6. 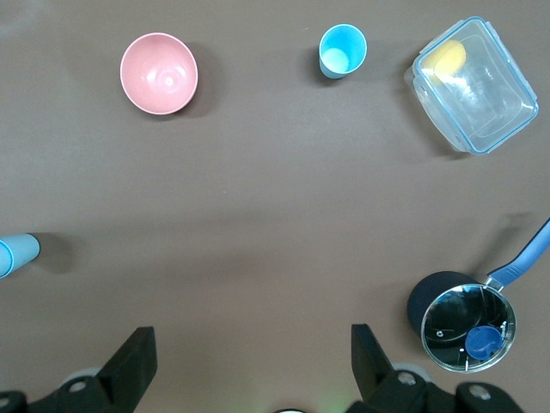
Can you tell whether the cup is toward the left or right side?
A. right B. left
B. left
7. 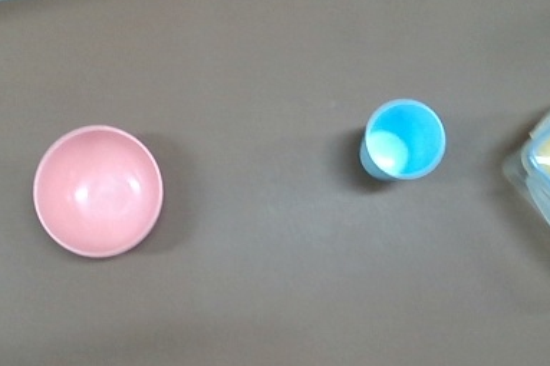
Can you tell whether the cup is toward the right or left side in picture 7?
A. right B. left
A. right
